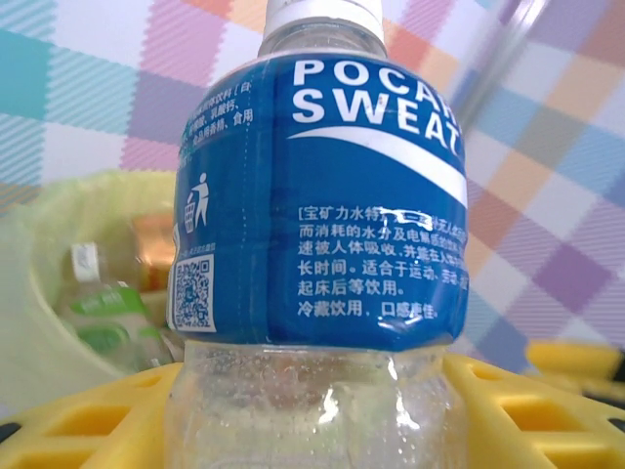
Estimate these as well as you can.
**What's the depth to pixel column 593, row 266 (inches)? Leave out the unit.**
24.0

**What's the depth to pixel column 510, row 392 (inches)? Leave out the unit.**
2.8

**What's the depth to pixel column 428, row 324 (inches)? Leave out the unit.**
2.5

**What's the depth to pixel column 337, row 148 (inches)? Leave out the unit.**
2.5

